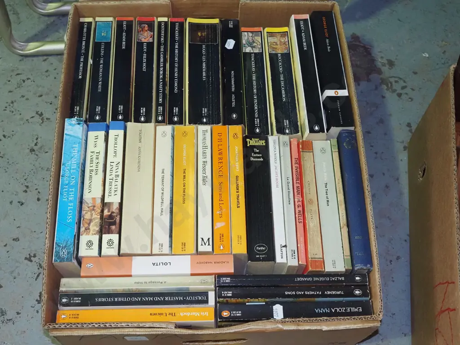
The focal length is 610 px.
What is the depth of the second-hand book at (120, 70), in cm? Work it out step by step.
Edge pixels: (124, 17), (120, 120)
Real size ≈ 15.5 cm
Size in pixels = √((124 − 120)² + (120 − 17)²) = 103 px
Depth = focal length × real size ÷ size in pixels = 610 × 15.5 ÷ 103 = 91.8 cm
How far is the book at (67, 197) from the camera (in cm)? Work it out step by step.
Edge pixels: (73, 118), (65, 277)
Real size ≈ 21.2 cm
Size in pixels = √((73 − 65)² + (277 − 118)²) = 159 px
Depth = focal length × real size ÷ size in pixels = 610 × 21.2 ÷ 159 = 81.3 cm
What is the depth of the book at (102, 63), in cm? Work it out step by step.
Edge pixels: (104, 17), (97, 122)
Real size ≈ 15.7 cm
Size in pixels = √((104 − 97)² + (122 − 17)²) = 105 px
Depth = focal length × real size ÷ size in pixels = 610 × 15.7 ÷ 105 = 91.2 cm
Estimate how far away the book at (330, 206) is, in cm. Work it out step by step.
Edge pixels: (322, 140), (335, 272)
Real size ≈ 18.0 cm
Size in pixels = √((335 − 322)² + (272 − 140)²) = 133 px
Depth = focal length × real size ÷ size in pixels = 610 × 18.0 ÷ 133 = 82.6 cm
